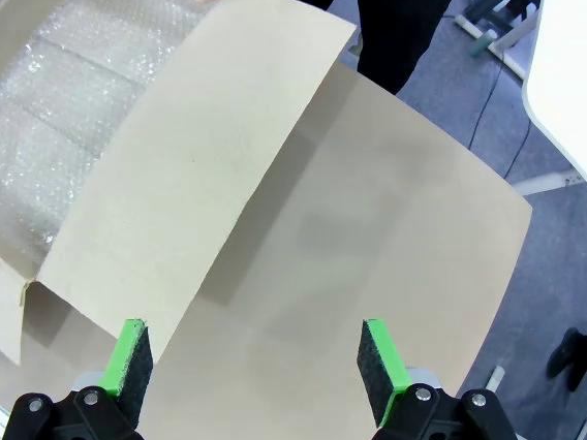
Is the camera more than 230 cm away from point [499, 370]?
no

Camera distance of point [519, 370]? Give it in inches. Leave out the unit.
55.7

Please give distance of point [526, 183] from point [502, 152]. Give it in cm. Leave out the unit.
78.4

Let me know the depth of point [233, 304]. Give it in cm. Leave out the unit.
39.1

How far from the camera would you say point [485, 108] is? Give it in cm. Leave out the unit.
155.7

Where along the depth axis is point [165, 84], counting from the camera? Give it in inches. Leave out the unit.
11.8

